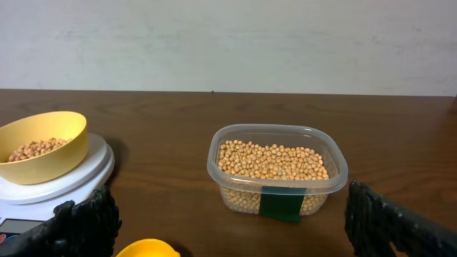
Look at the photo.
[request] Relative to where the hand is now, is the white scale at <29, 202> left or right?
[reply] Left
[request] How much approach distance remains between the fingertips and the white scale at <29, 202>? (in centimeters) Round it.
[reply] 14 centimeters
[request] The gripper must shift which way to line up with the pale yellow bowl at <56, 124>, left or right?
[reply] Left
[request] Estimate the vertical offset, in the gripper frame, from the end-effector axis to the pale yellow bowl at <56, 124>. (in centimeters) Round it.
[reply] 7 centimeters down
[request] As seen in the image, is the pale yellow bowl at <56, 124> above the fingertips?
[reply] Yes
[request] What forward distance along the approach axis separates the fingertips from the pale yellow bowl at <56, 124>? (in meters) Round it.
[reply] 0.24 meters
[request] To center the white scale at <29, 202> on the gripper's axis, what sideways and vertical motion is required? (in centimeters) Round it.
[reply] 23 centimeters left, 12 centimeters down
